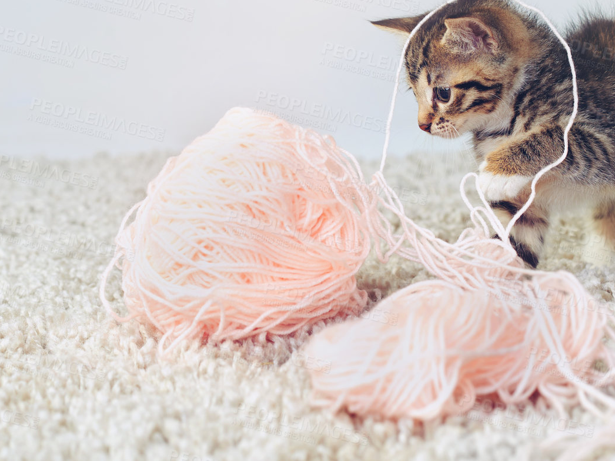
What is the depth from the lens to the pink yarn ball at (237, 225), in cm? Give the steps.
Edges: (116, 234), (373, 232)
Actual size across the line of sight: about 10.7 cm
Size in pixels = sqrt((373 - 116)^2 + (234 - 232)^2) = 257 px
Focal length: about 1490 px
Distance = focal length * actual size / size in pixels = 1490 * 10.7 / 257 = 62.0 cm
